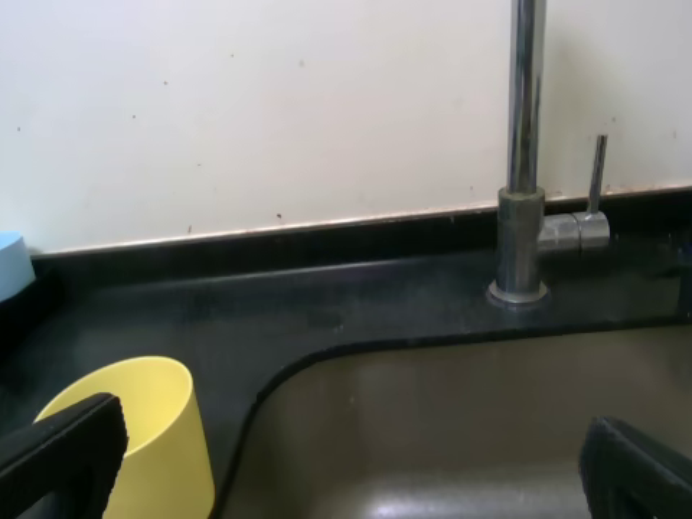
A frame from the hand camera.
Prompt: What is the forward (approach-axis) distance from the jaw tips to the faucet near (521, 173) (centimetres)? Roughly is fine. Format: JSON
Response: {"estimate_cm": 28}

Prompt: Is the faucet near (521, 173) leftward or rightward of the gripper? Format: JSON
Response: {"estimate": "right"}

